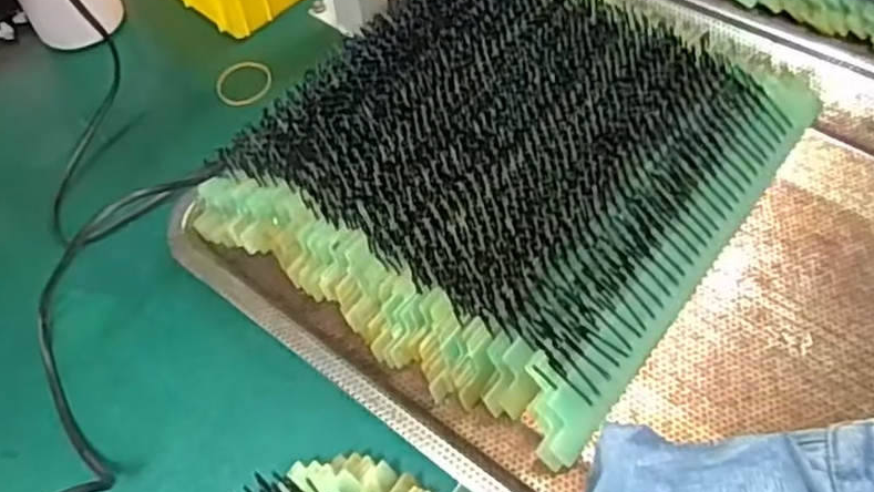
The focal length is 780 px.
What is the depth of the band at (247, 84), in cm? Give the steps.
Edges: (214, 84), (273, 84)
Actual size ≈ 4.5 cm
Size in the image = 273 − 214 = 59 px
Distance = focal length × actual size ÷ size in the image = 780 × 4.5 ÷ 59 = 59.5 cm
